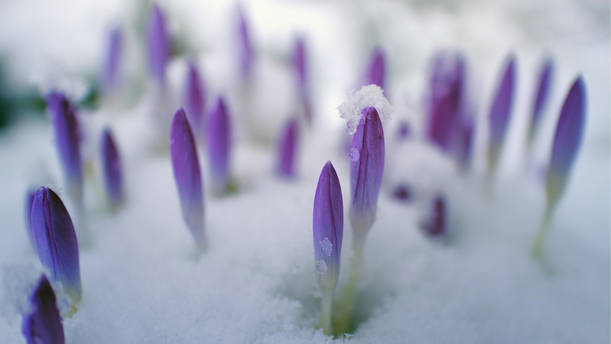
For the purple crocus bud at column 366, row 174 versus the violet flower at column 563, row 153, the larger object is the violet flower.
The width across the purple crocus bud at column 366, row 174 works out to 0.009 metres.
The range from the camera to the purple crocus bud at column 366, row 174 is 0.137 metres.
